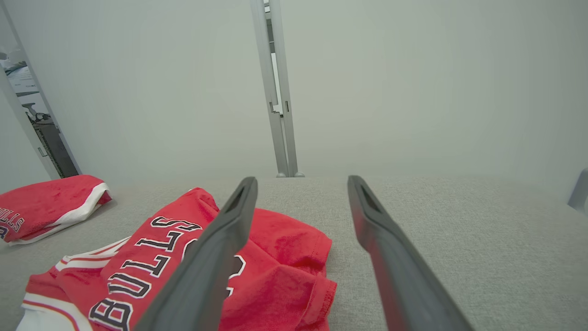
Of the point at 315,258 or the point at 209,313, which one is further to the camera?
the point at 315,258

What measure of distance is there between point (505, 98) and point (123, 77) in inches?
49.22

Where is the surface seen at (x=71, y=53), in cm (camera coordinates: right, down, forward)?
(-84.2, -42.1, 81.5)

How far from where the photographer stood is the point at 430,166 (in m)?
0.74

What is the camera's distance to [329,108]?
28.80 inches

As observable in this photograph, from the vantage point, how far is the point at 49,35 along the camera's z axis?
0.80 meters

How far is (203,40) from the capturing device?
0.72m

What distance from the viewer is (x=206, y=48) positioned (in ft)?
2.38

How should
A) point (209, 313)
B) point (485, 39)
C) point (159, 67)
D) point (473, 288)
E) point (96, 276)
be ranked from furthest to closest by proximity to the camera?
point (159, 67) → point (485, 39) → point (96, 276) → point (473, 288) → point (209, 313)

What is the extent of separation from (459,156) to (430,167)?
0.293 ft

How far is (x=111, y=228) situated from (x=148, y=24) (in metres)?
0.68

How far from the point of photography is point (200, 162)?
2.965 feet

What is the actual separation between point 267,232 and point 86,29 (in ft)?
3.36

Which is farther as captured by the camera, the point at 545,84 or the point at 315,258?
the point at 545,84

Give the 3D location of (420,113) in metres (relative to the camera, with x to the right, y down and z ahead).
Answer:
(0.383, -0.156, 0.687)

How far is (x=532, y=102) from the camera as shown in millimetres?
617

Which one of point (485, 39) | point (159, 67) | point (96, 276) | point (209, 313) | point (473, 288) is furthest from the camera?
point (159, 67)

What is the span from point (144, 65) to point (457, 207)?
38.93 inches

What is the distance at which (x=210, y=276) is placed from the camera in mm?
65

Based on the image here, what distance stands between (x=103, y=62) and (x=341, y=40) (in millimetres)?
853

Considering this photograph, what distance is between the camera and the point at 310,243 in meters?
0.27

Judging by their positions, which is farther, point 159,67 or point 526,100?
point 159,67

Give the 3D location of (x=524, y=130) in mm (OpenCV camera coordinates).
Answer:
(683, -101, 649)
